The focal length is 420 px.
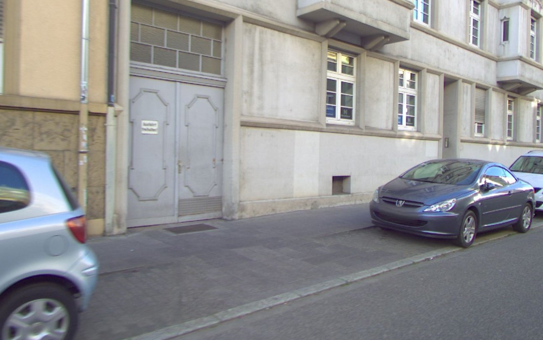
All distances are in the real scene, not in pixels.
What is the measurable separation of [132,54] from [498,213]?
7.20 meters

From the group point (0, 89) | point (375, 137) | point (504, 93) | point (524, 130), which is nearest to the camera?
point (0, 89)

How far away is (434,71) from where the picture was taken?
13.7m

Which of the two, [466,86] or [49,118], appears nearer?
[49,118]

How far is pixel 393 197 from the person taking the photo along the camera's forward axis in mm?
7343

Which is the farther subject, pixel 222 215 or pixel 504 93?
pixel 504 93

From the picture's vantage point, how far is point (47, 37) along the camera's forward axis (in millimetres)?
6071

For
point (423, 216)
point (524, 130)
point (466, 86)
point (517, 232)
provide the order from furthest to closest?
1. point (524, 130)
2. point (466, 86)
3. point (517, 232)
4. point (423, 216)

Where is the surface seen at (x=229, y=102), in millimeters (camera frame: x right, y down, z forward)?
(-860, -1322, 8481)

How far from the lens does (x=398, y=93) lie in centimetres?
1227

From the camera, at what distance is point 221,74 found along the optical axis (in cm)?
856

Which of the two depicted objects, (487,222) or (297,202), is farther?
(297,202)

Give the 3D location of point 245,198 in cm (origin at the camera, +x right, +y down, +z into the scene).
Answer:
(-55, 56, 869)

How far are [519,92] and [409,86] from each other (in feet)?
28.7

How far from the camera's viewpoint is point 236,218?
8.44 m

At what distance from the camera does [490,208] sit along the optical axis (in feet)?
25.2

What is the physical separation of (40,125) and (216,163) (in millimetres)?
3409

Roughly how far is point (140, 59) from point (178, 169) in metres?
2.06

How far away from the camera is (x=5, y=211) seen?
2.78 meters

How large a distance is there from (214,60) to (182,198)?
3.02 meters

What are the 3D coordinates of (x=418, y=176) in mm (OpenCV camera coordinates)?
(2788, 114, 8058)

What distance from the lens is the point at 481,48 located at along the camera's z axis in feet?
52.1

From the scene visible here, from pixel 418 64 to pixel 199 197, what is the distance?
8.45m
